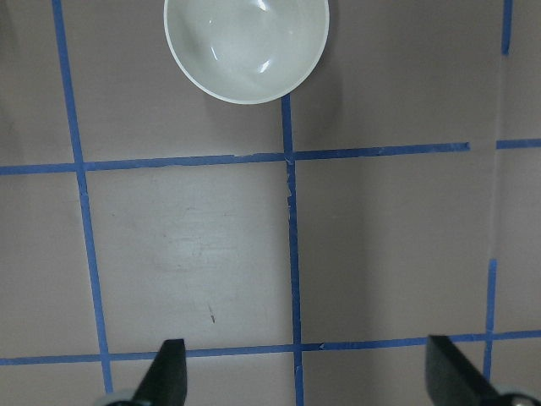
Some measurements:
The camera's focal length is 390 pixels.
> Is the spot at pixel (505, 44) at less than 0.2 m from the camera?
no
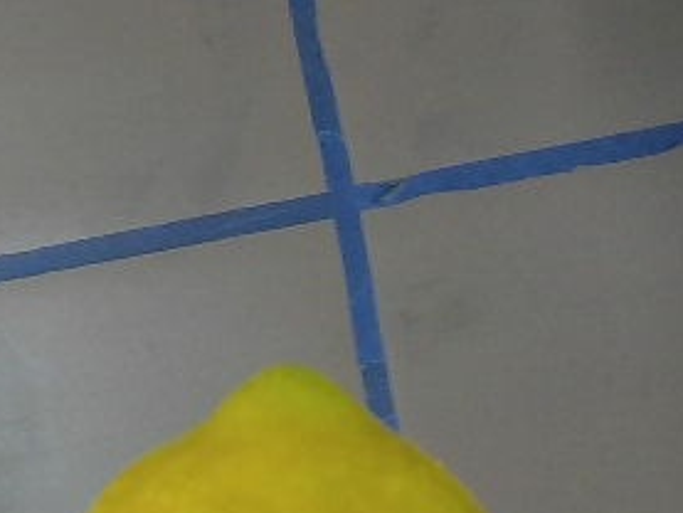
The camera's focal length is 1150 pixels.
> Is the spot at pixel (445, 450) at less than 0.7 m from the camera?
yes
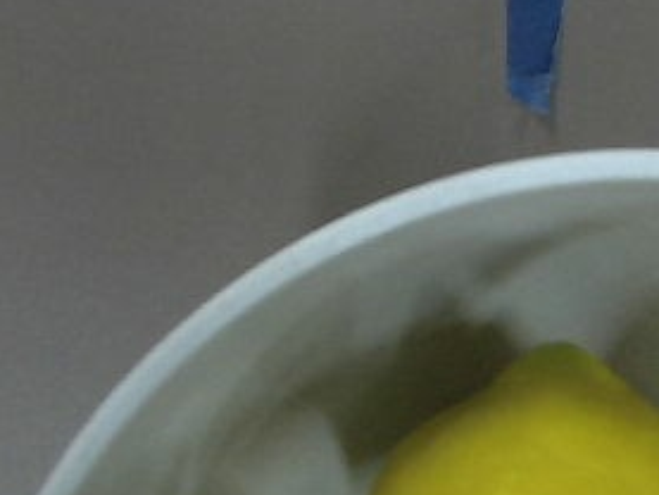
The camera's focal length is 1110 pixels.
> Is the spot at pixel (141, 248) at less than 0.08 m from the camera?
no
